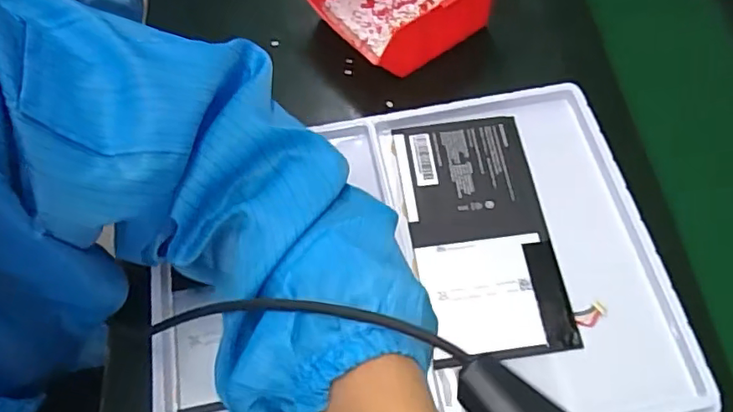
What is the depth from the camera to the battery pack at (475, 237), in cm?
38.9
